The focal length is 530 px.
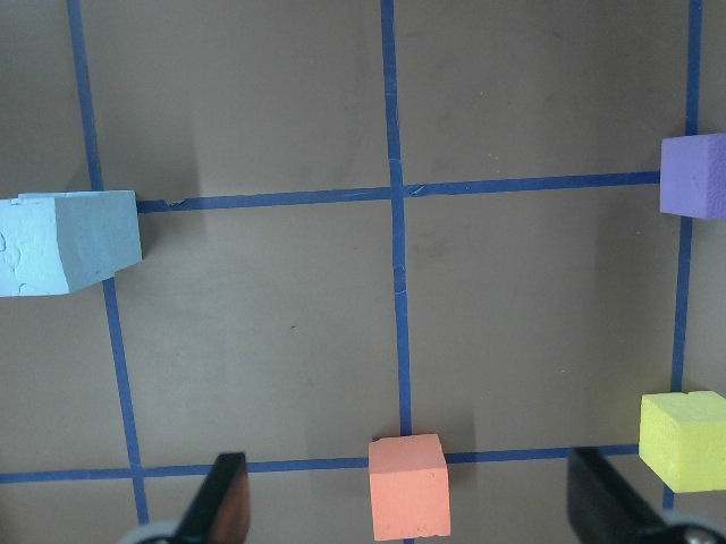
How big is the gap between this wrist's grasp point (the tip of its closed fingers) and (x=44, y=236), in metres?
0.277

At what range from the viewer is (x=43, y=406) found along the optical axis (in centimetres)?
46.8

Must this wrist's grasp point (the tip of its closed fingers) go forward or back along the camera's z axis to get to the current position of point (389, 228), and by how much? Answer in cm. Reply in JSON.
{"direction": "forward", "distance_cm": 27.7}

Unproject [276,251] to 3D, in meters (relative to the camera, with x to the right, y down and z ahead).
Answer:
(-0.075, -0.018, 0.441)

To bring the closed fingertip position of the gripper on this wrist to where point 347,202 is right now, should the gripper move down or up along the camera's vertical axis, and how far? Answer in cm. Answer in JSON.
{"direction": "up", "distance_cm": 11.5}

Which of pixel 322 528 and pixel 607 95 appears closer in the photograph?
pixel 607 95

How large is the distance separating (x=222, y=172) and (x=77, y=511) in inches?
13.51

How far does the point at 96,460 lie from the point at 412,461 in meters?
0.286

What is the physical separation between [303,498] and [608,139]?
15.96 inches

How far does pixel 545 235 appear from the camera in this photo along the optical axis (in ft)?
1.432

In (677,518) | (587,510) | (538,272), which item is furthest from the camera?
(677,518)

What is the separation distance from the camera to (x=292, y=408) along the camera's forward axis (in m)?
0.466

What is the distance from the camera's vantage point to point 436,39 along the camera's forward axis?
410 millimetres

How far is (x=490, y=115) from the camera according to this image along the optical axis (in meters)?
0.420

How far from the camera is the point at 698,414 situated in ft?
1.372

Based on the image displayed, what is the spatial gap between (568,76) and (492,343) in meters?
0.225

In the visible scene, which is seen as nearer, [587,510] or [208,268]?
[587,510]

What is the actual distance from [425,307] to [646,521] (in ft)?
1.116

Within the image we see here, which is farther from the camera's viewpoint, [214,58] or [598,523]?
[214,58]

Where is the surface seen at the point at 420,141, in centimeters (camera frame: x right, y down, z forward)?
(4.4, -10.5, 42.4)

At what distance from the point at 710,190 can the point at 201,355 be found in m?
0.417

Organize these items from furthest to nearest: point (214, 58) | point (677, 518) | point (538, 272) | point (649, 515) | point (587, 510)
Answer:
1. point (677, 518)
2. point (538, 272)
3. point (214, 58)
4. point (587, 510)
5. point (649, 515)

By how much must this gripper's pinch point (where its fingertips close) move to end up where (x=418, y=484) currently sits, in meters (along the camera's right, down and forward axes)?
(0.029, 0.109, 0.253)

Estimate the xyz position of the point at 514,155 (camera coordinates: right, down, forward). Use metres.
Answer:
(0.120, -0.094, 0.425)

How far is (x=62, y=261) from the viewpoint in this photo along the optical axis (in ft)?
1.078

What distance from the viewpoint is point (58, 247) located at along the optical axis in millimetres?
326

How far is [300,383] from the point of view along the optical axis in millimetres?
462
